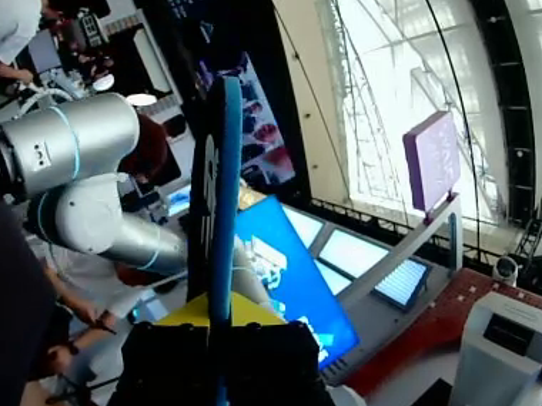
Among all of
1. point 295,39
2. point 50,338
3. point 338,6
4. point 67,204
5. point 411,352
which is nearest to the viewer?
point 67,204

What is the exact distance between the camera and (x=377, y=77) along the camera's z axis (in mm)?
5086

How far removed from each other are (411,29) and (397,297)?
4060mm

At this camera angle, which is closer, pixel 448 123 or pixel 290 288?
pixel 290 288

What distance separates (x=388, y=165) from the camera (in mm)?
5557

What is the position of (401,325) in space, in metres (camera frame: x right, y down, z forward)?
(1.179, 1.085, 2.343)

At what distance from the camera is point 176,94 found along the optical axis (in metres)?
6.98

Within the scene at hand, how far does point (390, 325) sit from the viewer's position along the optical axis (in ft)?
7.92

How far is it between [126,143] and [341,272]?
321.2 cm

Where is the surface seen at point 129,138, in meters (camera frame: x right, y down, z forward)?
(-0.183, -0.082, 0.355)

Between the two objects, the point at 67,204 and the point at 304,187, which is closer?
the point at 67,204

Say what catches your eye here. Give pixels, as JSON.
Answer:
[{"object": "insole", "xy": [224, 200]}]

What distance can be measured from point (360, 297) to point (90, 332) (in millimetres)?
1649

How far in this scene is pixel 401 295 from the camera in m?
2.63

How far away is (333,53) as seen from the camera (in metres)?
5.75

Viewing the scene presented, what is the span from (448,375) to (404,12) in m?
4.93

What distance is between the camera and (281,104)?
663.8 centimetres

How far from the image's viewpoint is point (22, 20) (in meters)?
0.89
